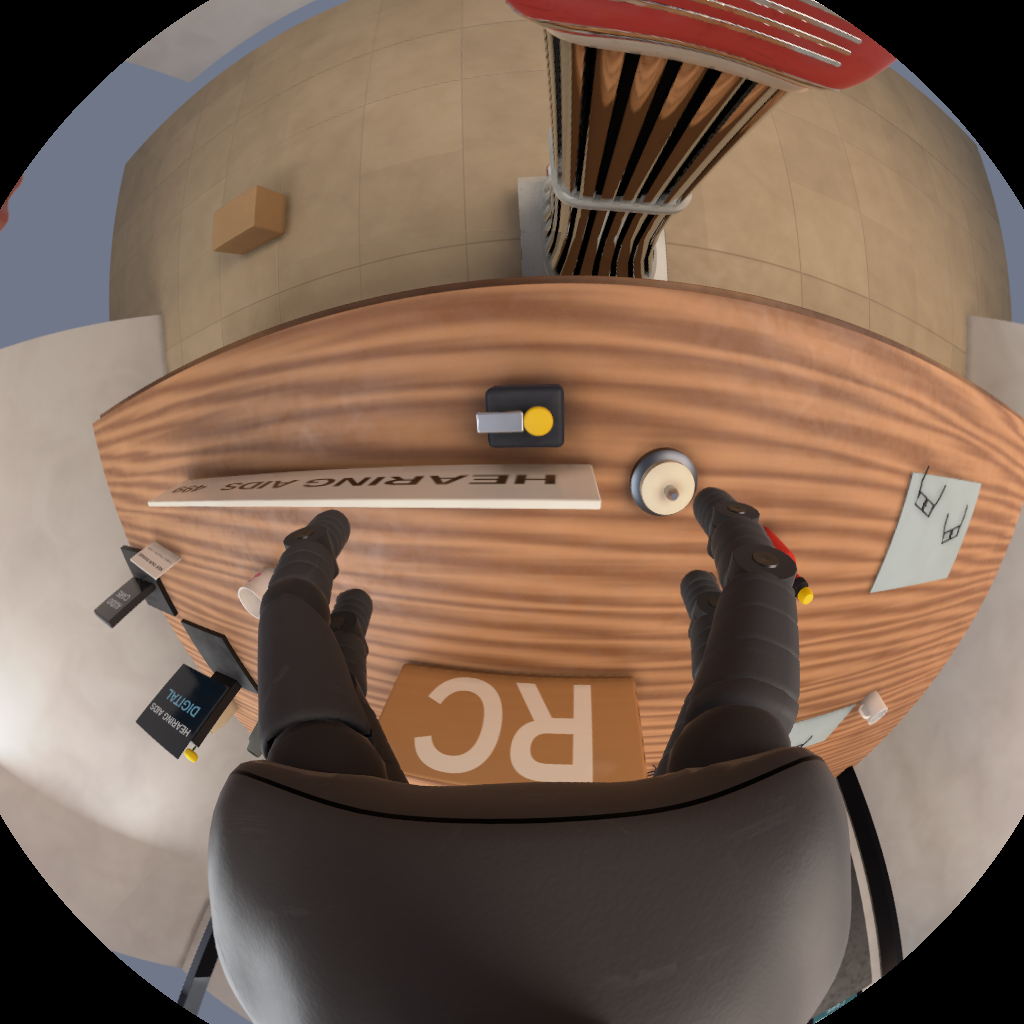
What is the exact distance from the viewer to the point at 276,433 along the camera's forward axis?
54.4 cm

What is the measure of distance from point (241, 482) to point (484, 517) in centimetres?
46.9

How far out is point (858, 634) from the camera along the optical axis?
0.584 m

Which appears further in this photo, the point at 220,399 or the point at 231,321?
the point at 231,321

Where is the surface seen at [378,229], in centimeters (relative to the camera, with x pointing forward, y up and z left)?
(104.1, 111.8, 52.9)

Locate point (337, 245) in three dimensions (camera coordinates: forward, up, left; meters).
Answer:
(1.074, 1.105, 0.724)

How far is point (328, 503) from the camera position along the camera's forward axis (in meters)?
0.430

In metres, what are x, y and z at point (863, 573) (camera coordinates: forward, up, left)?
(0.513, -0.136, -0.779)

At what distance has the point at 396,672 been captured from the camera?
778 millimetres

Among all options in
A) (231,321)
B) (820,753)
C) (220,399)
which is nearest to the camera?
(220,399)

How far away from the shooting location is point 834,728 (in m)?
0.767

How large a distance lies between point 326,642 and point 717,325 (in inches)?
21.31

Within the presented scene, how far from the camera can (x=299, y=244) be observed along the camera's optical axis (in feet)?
3.506

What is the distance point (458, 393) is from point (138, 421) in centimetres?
95.7

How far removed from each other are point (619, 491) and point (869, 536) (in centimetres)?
58.7

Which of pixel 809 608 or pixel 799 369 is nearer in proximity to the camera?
pixel 799 369

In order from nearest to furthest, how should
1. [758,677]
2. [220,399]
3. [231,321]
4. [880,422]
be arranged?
[758,677] < [880,422] < [220,399] < [231,321]

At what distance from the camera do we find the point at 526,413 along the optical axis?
0.415m

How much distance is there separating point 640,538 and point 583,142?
610 mm

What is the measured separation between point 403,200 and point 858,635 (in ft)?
6.804

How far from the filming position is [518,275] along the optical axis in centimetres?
109.5

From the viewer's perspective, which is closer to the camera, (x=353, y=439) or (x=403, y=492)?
(x=403, y=492)

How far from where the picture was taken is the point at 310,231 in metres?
1.041
